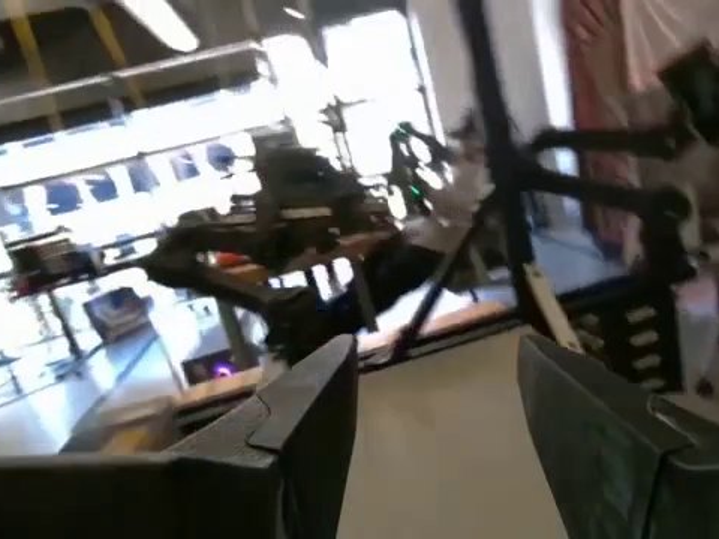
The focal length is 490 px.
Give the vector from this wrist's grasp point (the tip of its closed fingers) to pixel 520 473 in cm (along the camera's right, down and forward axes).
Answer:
(13.9, 17.9, 35.1)

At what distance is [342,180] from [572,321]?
428mm

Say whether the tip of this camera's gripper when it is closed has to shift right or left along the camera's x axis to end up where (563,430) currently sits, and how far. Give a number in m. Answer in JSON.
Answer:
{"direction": "right", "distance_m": 0.018}

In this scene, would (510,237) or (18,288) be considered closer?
(510,237)

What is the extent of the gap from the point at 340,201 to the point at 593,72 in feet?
8.784

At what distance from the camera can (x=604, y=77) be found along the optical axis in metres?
2.566

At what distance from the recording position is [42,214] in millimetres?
4043

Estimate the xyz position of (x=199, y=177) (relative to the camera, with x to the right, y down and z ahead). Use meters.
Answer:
(-1.315, -0.762, 4.120)

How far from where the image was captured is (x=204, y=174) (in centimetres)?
412.3

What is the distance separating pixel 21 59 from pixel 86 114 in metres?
0.581

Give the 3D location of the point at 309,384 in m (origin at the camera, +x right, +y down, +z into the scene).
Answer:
(-0.008, 0.019, 0.080)

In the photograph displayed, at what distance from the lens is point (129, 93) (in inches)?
157.33

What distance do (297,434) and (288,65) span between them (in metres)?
4.310

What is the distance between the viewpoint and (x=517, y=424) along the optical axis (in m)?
0.532

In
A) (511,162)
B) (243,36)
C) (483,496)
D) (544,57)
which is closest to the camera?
(483,496)

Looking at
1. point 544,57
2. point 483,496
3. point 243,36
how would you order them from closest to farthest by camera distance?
point 483,496, point 544,57, point 243,36

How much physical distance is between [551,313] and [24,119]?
14.978ft

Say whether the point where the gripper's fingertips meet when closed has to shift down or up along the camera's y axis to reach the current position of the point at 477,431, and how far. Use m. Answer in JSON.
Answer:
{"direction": "down", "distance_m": 0.165}

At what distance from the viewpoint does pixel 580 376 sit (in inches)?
3.11

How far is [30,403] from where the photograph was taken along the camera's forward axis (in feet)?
11.930

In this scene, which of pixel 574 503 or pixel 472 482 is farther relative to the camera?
pixel 472 482

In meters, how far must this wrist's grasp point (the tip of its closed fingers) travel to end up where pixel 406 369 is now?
0.643

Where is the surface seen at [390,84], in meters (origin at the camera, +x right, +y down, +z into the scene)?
(0.257, -1.522, 3.996)

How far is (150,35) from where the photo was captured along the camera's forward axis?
392.0 cm

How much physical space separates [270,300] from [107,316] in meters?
3.975

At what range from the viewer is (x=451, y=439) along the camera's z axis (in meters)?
0.543

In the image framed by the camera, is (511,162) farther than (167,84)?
No
